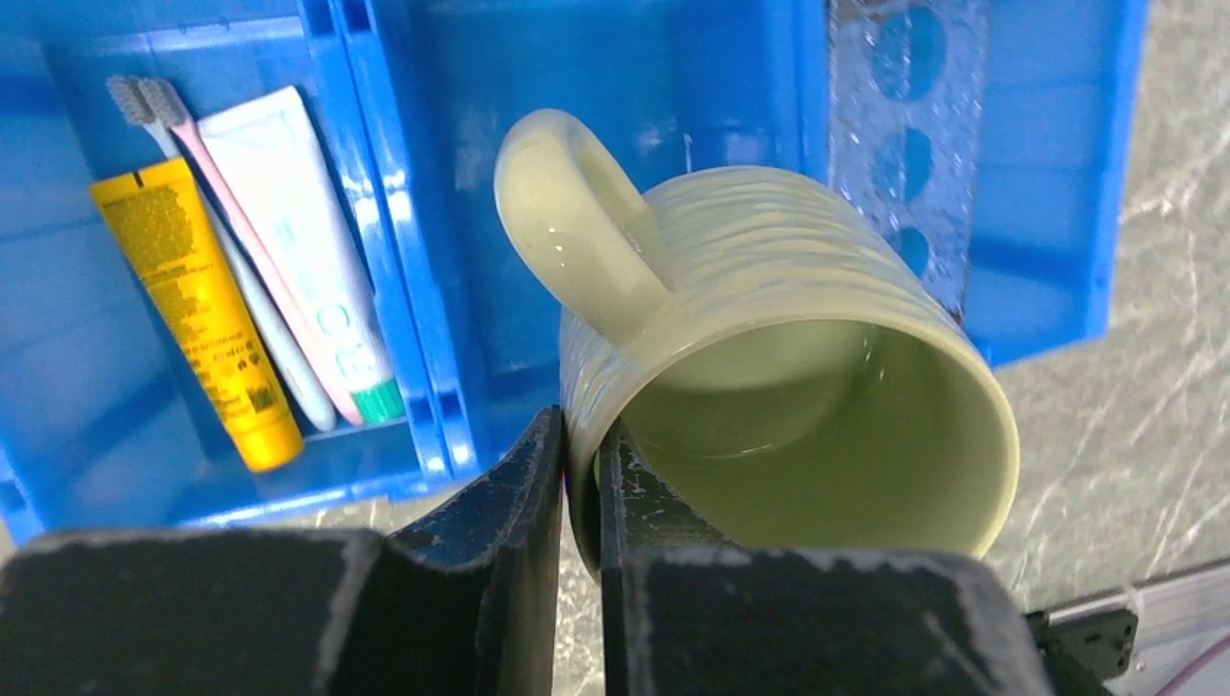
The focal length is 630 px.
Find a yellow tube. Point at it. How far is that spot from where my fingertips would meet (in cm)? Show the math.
Where the fingertips would meet: at (587, 425), depth ~ 14.9 cm
Yellow tube: at (147, 202), depth ~ 27.8 cm
Ahead = object depth - fingertip depth = 27.8 - 14.9 = 12.9 cm
Right of the fingertips ~ -20.4 cm
Down from the fingertips ~ -8.5 cm
Distance = sqrt(ahead**2 + right**2 + down**2) = sqrt(12.9**2 + (-20.4)**2 + (-8.5)**2) = 25.6 cm
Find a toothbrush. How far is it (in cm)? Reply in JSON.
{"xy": [305, 387], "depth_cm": 32.3}
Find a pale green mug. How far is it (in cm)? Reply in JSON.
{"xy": [797, 383], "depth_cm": 18.0}
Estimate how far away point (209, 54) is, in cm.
27.6
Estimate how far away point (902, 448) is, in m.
0.16
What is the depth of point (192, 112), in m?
0.28
